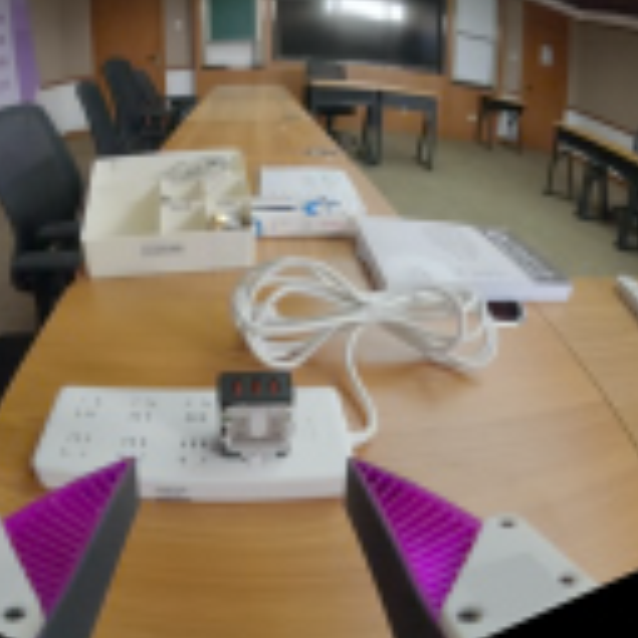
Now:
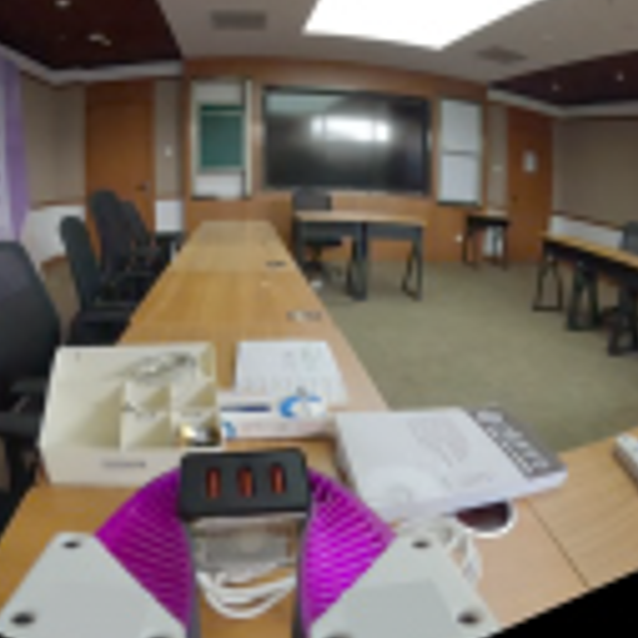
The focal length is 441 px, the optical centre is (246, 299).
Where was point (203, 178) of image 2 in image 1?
[214, 49]
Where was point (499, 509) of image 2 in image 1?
[511, 307]
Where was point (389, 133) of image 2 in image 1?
[403, 12]
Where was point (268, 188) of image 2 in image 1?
[280, 58]
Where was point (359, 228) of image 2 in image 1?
[373, 96]
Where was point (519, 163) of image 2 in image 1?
[535, 55]
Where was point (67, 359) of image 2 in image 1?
[104, 169]
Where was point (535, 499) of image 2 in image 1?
[543, 306]
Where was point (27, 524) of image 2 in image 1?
[70, 311]
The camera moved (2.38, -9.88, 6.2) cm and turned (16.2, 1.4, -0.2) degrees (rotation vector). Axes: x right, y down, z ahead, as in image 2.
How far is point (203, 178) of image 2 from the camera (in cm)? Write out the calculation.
Match in image 1: (214, 49)
Lens distortion: too large to triangulate
Depth ≈ 539.7 cm
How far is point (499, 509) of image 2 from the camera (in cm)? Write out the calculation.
Match in image 1: (511, 307)
Lens distortion: too large to triangulate
Depth ≈ 39.8 cm
